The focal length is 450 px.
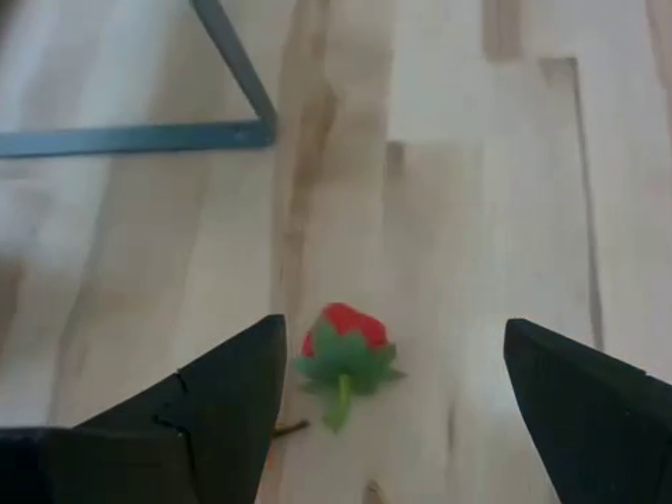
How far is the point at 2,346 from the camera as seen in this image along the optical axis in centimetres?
22.0

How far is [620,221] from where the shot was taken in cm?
17.8

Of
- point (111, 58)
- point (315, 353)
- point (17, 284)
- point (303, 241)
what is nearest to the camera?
point (315, 353)

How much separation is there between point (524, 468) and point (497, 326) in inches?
2.01

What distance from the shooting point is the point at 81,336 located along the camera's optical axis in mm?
213

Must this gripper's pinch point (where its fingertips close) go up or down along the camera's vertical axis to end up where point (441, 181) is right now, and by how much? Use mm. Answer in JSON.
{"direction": "up", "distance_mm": 51}

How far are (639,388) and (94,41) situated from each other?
0.322 m

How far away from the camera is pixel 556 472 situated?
8.3 cm

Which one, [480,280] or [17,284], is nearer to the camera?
[480,280]

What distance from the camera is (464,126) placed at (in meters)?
0.207

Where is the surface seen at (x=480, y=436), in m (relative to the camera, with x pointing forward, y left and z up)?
(0.163, -0.053, -0.068)

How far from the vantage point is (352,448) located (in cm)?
17.2

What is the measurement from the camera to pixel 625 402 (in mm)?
64

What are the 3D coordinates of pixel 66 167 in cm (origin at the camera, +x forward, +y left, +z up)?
(25.0, 14.5, 4.6)

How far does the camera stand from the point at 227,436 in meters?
0.072

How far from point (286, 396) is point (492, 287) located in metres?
0.094

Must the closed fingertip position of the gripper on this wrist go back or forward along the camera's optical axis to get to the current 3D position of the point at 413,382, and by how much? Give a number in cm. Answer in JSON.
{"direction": "forward", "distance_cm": 6.6}

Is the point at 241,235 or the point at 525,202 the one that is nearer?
the point at 525,202

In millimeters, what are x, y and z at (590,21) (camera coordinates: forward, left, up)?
(211, -122, 111)

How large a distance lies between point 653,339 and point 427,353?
0.083 m

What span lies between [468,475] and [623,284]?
94 millimetres

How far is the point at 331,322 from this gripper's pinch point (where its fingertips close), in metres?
0.053

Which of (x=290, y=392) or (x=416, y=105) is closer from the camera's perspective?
(x=290, y=392)

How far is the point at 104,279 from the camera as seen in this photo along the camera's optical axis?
22.1 centimetres

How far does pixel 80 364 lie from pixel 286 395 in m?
0.099

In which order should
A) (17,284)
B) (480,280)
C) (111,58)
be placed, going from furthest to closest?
(111,58) > (17,284) > (480,280)

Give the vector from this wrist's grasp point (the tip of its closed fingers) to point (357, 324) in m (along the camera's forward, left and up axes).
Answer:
(0.051, 0.007, -0.005)
